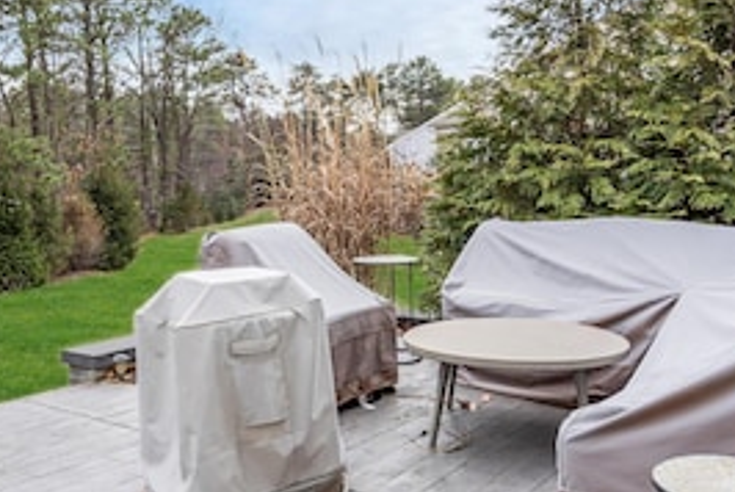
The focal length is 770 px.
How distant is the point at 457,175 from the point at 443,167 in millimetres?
127

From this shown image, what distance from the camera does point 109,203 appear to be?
1097 cm

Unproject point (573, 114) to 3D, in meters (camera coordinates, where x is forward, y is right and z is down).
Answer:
(5.03, 1.31, -0.87)

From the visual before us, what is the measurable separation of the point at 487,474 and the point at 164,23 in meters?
14.4

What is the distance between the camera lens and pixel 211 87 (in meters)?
16.8

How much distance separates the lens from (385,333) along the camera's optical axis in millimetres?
4269

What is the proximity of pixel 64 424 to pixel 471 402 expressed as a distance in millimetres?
2095

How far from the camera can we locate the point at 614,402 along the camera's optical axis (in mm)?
2165

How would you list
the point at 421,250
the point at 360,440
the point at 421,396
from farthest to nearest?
the point at 421,250
the point at 421,396
the point at 360,440

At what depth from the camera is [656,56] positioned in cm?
476

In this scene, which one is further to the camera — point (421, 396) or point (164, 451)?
point (421, 396)

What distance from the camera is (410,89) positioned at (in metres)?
20.4

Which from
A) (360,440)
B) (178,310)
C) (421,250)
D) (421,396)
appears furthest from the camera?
(421,250)

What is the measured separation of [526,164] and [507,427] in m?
1.92

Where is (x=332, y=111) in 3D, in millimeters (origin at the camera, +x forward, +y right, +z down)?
(6165, -299, -1113)

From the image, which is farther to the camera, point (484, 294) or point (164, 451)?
point (484, 294)

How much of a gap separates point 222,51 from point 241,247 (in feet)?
45.2

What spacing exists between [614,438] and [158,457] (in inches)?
60.6

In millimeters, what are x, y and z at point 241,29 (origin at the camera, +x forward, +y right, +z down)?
(15802, -2725, -4684)

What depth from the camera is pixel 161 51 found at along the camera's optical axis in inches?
631

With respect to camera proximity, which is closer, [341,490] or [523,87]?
[341,490]

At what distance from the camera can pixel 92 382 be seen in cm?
457

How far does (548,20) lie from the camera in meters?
5.28
